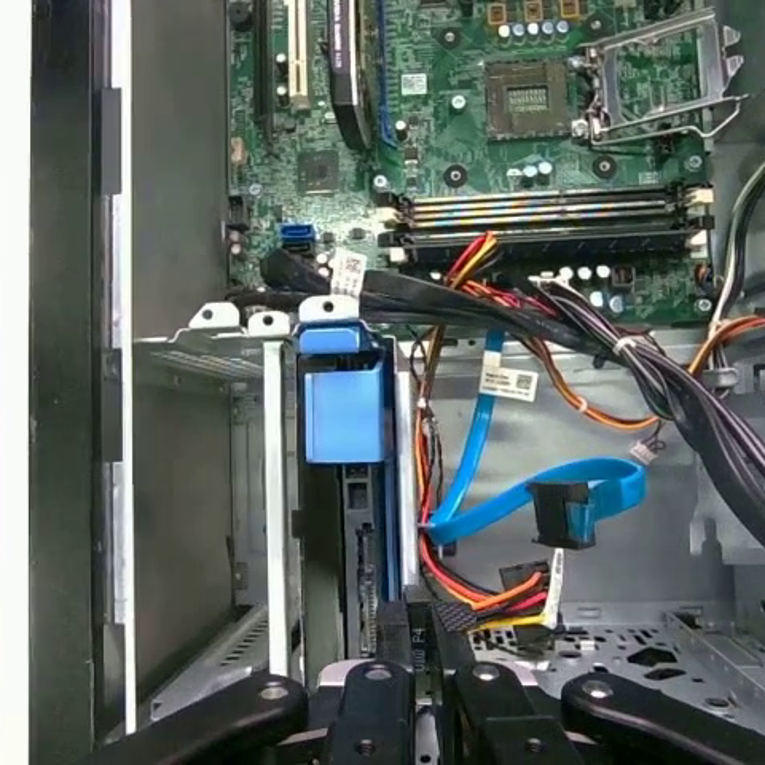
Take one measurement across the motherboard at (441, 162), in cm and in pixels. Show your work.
Actual size ~ 24.1 cm
Opposite edges: (230, 162), (706, 162)
Size in pixels = 706 - 230 = 476 px
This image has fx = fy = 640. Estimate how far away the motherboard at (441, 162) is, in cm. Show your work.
Distance = focal length * actual size / size in pixels = 640 * 24.1 / 476 = 32.4 cm
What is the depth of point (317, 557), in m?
0.183
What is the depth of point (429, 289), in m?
0.246
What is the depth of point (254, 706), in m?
0.101
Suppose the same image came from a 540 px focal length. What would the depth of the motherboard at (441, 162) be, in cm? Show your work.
Distance = focal length * actual size / size in pixels = 540 * 24.1 / 476 = 27.3 cm
